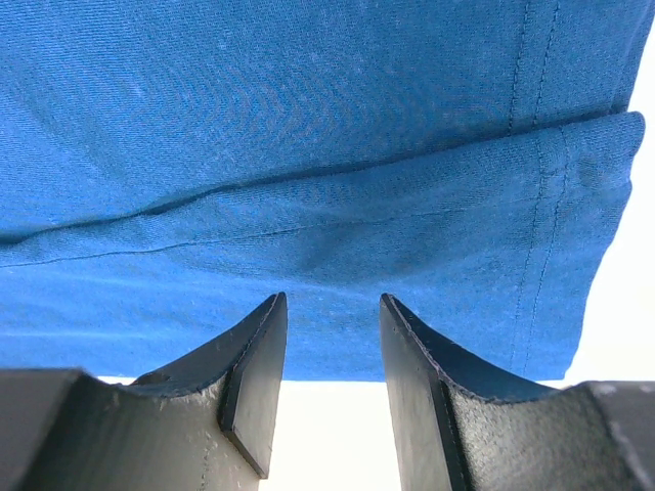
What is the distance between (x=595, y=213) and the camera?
0.129 metres

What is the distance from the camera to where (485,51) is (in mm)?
104

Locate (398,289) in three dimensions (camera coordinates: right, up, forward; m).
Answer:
(0.026, -0.016, 0.166)

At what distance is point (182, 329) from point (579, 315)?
7.19 inches

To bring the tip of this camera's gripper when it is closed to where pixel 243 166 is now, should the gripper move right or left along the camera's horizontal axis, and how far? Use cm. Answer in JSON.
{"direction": "left", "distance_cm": 3.0}

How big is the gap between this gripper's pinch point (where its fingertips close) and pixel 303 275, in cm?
2.0

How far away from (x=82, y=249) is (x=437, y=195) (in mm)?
144

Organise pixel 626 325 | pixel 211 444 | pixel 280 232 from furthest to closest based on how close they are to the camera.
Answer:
pixel 626 325, pixel 280 232, pixel 211 444

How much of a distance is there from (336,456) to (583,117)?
309mm

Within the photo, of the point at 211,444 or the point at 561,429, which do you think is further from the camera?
the point at 211,444

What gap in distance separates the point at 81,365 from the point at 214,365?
0.693ft

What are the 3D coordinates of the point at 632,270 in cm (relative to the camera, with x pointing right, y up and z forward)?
(11.3, -0.7, 15.2)

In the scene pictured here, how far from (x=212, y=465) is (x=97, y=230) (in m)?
0.131

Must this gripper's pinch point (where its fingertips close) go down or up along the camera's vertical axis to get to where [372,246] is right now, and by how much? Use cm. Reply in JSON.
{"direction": "up", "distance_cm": 2.0}

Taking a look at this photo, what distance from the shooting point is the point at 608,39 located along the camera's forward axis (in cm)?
9.9

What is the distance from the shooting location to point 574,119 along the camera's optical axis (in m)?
0.112

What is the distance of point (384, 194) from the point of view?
0.131 metres

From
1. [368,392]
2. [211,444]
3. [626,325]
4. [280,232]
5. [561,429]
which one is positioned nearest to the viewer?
[561,429]

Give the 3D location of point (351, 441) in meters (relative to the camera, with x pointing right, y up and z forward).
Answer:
(0.012, -0.144, 0.304)

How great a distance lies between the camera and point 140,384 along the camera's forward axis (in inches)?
2.78

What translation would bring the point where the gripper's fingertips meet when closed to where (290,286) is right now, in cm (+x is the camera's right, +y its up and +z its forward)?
(-1.8, 0.3, 2.0)

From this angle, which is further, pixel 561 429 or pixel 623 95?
pixel 623 95

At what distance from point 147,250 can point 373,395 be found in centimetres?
15.8

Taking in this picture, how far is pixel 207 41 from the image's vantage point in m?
0.111

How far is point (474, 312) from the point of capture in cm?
17.2

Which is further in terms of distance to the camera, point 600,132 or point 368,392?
point 368,392

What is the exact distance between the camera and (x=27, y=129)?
139 millimetres
